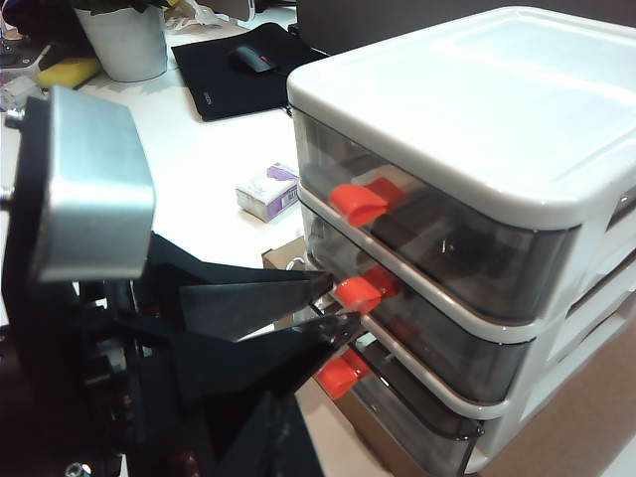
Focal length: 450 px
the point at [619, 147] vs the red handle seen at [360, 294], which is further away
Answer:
The red handle seen at [360, 294].
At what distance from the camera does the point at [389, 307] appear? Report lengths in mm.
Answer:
207mm.
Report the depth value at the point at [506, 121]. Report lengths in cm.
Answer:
15.9cm.
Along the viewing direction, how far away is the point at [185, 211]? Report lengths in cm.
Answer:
55.3cm.
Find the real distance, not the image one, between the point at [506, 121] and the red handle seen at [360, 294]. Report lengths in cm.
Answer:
9.1cm.
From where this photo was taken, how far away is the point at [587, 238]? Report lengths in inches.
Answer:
5.5in.
